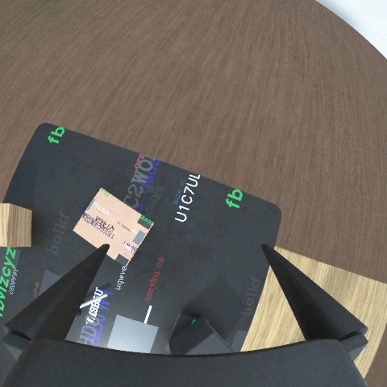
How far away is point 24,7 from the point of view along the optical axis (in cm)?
115.5

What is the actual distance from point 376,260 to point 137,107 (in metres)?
2.13

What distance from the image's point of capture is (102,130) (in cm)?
107.6

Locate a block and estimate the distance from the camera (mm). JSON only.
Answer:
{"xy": [199, 340], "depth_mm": 213}

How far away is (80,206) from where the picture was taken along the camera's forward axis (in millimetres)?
267

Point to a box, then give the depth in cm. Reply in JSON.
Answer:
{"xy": [113, 226], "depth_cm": 24.5}

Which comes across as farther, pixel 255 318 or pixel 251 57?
pixel 251 57

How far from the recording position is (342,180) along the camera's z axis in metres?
1.37

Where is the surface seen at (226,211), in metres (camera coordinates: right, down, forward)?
(0.046, 0.026, 0.309)

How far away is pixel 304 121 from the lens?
139.9cm

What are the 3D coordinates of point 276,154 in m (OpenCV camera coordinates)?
(0.509, -0.234, 1.270)

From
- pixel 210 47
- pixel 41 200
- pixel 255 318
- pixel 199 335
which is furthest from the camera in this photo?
pixel 210 47

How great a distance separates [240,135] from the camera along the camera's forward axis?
124.3 cm

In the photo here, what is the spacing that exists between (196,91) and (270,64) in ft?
2.49

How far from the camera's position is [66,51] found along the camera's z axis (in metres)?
1.14

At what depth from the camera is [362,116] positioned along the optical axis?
64.73 inches

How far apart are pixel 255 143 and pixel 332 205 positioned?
69.5 cm

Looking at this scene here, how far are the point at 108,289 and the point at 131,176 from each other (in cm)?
15.7

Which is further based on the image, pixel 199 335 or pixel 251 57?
pixel 251 57
